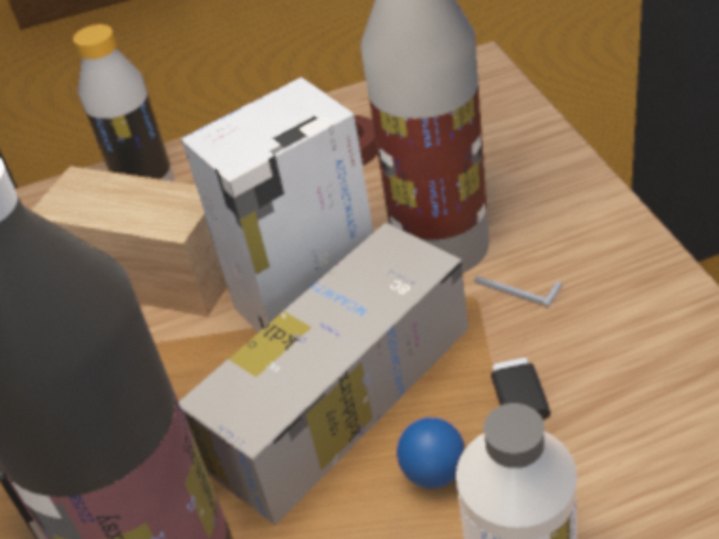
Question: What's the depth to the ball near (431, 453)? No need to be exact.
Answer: 62 cm

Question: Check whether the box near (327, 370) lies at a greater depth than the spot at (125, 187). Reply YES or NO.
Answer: NO

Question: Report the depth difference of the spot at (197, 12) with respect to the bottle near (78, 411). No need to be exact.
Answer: 229 cm

